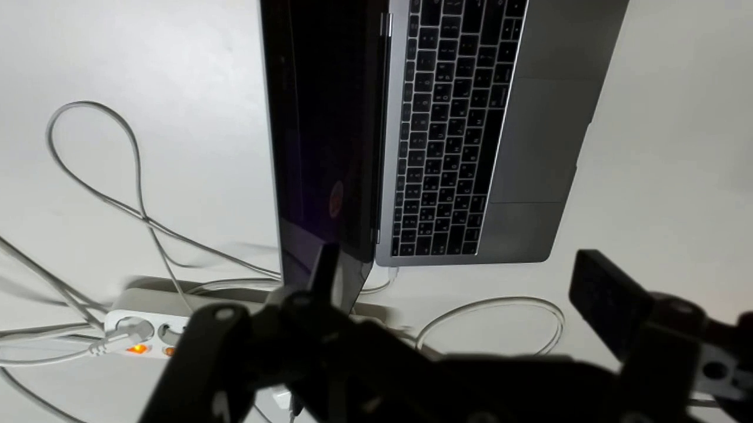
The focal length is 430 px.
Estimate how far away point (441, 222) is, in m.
0.491
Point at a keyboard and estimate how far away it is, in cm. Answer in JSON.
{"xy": [463, 33], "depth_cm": 38.7}
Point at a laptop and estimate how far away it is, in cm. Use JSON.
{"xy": [432, 93], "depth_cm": 41.3}
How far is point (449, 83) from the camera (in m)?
0.410
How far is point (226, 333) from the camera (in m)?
0.099
